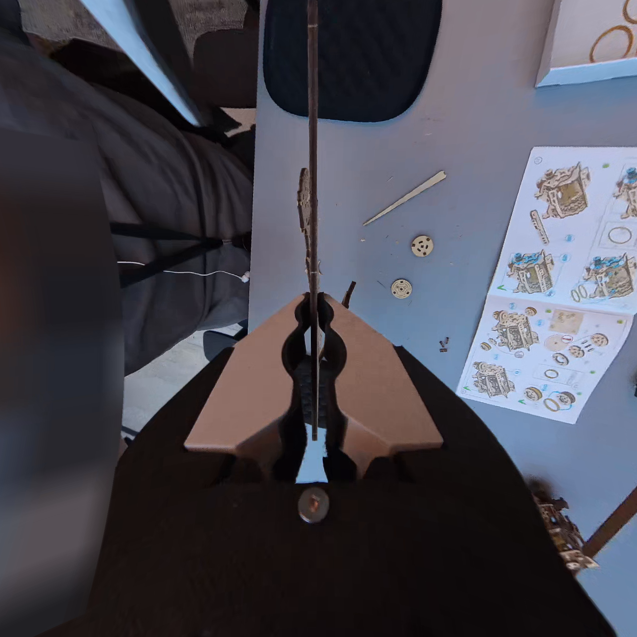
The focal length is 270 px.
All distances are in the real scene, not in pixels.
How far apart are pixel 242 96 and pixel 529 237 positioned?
0.477 m

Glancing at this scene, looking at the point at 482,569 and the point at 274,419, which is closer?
the point at 482,569

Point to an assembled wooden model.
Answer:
(558, 537)

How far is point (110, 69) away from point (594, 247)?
707 millimetres

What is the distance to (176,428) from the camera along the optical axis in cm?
6.8

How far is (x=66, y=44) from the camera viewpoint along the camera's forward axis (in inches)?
14.30

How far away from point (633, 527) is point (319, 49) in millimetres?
720

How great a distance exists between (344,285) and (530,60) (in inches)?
11.28

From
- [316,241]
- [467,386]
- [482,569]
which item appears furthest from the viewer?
[467,386]

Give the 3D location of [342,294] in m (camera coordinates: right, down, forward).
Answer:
(0.036, -0.035, 0.391)

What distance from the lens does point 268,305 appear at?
436mm

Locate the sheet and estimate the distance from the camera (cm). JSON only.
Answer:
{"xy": [313, 206], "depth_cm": 10.2}

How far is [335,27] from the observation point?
0.274 m

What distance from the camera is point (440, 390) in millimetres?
79

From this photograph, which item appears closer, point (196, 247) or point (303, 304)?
point (303, 304)

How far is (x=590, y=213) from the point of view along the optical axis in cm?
27.3

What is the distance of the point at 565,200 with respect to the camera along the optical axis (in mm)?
276

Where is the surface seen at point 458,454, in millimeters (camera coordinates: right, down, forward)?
(33, 32, 62)

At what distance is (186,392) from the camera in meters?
0.078
